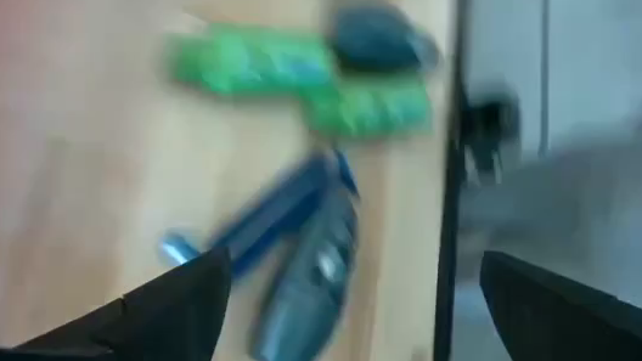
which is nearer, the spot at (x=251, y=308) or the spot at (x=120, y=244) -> spot at (x=120, y=244)
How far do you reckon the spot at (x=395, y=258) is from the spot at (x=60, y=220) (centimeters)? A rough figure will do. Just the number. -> 25
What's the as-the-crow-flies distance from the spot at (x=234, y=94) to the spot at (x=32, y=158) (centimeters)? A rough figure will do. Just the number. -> 12
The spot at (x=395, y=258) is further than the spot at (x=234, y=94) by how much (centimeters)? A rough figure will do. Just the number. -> 7
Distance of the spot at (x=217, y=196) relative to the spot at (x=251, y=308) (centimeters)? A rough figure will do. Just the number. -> 8
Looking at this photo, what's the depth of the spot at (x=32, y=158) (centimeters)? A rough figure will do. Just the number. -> 21
